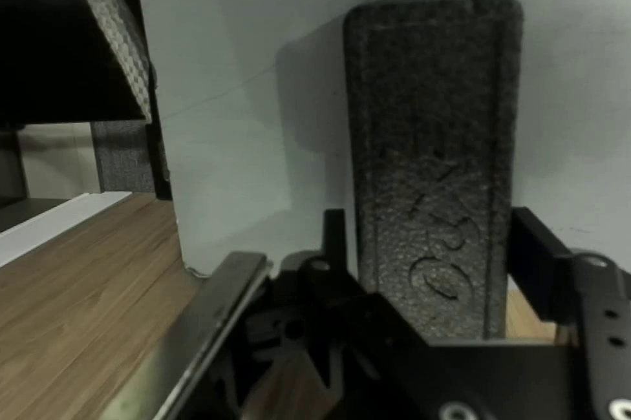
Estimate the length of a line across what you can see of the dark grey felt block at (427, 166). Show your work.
Actual span ~ 5.0 cm
Edge pixels: (353, 166), (511, 166)
Apparent span = 511 - 353 = 158 px
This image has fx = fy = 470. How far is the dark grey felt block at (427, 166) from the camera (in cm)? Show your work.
Distance from the camera = focal length * actual span / apparent span = 470 * 5.0 / 158 = 14.9 cm
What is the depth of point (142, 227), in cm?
101.6
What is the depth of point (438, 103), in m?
0.145
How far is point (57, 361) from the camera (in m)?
0.591
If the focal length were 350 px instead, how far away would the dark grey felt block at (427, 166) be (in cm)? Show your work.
Distance from the camera = focal length * actual span / apparent span = 350 * 5.0 / 158 = 11.1 cm
